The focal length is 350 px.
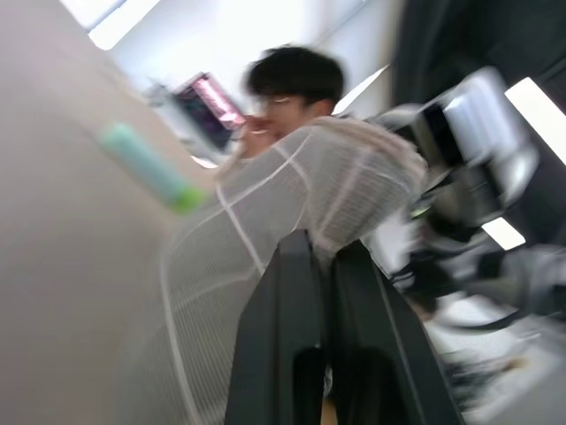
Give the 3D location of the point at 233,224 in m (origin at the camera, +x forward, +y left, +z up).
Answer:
(0.143, 0.021, -0.005)

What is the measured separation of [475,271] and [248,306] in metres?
0.345

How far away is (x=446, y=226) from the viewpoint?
300mm

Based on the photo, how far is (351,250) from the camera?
0.243 ft

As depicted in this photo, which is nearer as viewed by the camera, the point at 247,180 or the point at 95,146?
the point at 247,180

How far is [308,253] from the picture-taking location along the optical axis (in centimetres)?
7.3

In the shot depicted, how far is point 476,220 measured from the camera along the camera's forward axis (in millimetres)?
208

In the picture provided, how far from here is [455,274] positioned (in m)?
0.353

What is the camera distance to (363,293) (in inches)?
2.64

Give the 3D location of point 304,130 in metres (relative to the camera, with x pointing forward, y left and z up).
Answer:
(0.146, -0.008, 0.035)

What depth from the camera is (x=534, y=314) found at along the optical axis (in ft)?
1.084

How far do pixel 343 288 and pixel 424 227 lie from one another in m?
0.276

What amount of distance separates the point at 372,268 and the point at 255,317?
2.5 centimetres

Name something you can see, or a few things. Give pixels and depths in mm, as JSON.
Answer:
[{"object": "person", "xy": [296, 79], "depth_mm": 821}]

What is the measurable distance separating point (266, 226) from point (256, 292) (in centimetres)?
6.2

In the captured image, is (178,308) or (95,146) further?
(95,146)

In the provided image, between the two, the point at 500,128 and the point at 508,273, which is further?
the point at 508,273

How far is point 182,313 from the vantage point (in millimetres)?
118
